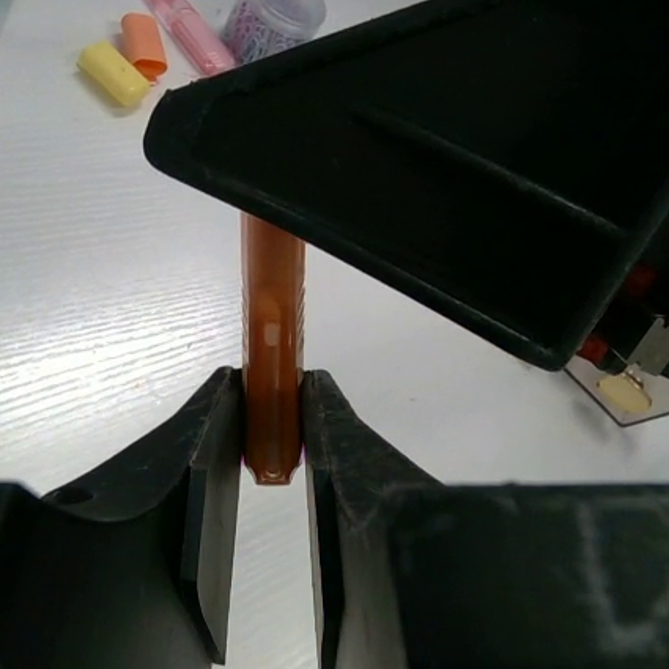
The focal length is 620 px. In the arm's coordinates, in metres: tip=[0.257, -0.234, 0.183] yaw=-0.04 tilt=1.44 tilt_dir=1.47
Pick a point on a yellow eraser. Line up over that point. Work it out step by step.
Yellow eraser: at (101, 60)
Spot straight below the gripper: (272, 379)
Gap right in the image ≈ -0.053 m
Gap up in the image ≈ 0.251 m
Image right, in the arm's axes = (cos(yaw), sin(yaw)) = (cos(-0.04), sin(-0.04)) = (0.999, -0.040)
Image up, in the arm's axes = (-sin(yaw), cos(yaw)) = (0.040, 0.999)
Move = gap right × image right + gap up × image up = -0.053 × (0.999, -0.040) + 0.251 × (0.040, 0.999) = (-0.043, 0.253) m
Target = tip + move = (0.257, -0.234) + (-0.043, 0.253) = (0.214, 0.019) m
Distance to move = √((-0.043)² + 0.253²) = 0.257 m
Lined up before the move (within 0.02 m)? 0.257 ≥ 0.02, so no
